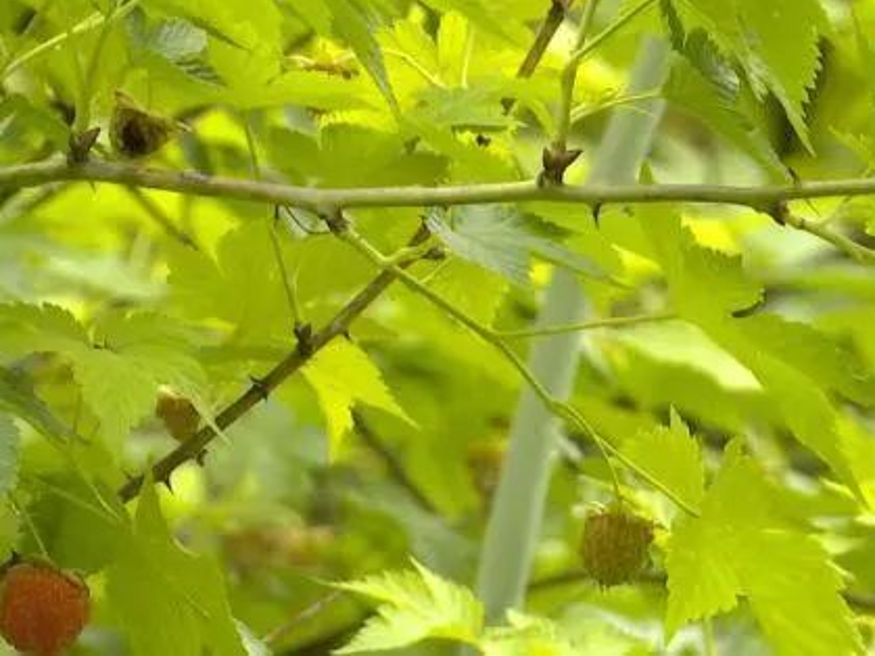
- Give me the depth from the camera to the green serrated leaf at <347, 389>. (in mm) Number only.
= 548
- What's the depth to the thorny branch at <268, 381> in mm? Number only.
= 528
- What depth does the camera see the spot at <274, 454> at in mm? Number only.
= 747
